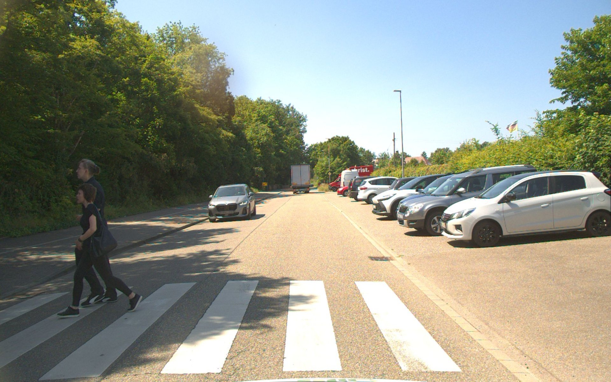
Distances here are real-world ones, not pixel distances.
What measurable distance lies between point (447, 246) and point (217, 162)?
5022 cm

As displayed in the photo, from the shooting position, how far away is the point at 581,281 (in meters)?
7.19

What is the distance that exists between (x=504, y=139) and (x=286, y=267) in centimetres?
1795

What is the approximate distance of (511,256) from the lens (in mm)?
9652

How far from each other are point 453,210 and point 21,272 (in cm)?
923

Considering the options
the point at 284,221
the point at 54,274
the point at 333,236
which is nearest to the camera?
the point at 54,274

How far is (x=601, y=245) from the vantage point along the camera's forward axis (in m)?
9.91

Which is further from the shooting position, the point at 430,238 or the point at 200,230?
the point at 200,230

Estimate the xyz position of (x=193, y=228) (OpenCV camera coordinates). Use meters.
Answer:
(-4.55, 1.50, 19.94)

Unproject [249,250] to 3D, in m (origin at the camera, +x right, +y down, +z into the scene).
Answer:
(-1.40, 1.39, 11.90)

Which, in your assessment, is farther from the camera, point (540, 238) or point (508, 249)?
point (540, 238)

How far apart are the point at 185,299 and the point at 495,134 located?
2213 cm

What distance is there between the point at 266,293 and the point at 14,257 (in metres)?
7.52

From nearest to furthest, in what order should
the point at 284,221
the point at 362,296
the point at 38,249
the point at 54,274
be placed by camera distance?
the point at 362,296 → the point at 54,274 → the point at 38,249 → the point at 284,221

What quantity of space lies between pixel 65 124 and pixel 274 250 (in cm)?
1802

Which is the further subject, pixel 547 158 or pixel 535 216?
pixel 547 158

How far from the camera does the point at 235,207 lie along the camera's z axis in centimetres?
2256

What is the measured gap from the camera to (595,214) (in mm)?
11251

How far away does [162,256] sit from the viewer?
11.8 m

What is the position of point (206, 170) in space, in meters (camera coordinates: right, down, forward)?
(-10.13, -1.60, 50.18)

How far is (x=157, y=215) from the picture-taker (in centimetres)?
2730

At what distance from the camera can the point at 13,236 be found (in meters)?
16.1

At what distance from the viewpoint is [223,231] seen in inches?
690
